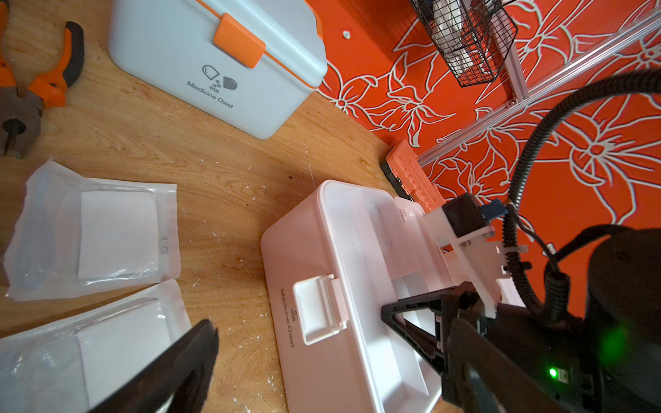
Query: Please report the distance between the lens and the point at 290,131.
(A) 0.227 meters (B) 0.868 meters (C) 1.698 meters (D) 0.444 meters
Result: D
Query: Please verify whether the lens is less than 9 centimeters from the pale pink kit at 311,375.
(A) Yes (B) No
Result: B
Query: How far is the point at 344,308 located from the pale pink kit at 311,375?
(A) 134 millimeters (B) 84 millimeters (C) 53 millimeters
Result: B
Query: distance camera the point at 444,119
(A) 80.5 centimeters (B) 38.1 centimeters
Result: A
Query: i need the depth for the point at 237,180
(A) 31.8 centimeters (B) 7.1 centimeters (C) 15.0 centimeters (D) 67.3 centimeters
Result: A
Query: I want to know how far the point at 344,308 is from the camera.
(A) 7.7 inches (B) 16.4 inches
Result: A
